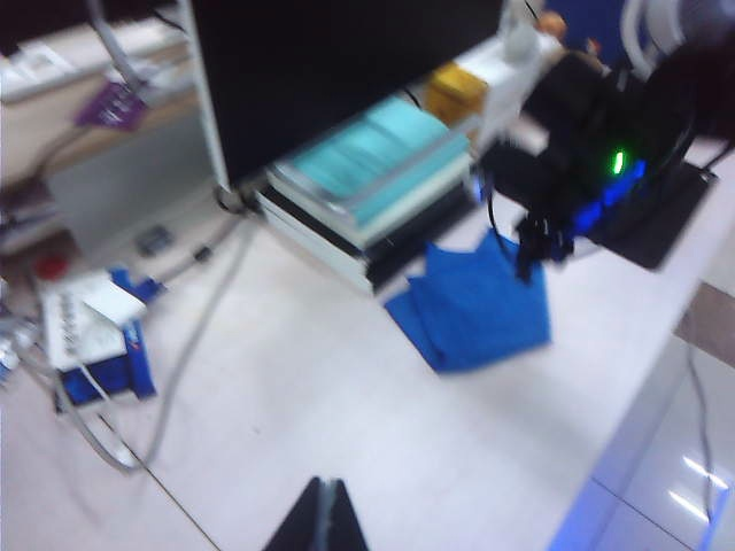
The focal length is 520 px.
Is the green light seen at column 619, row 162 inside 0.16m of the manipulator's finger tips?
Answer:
No.
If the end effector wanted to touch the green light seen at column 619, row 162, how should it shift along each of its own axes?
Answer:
Right: 0.188m / down: 0.036m / forward: 0.322m.
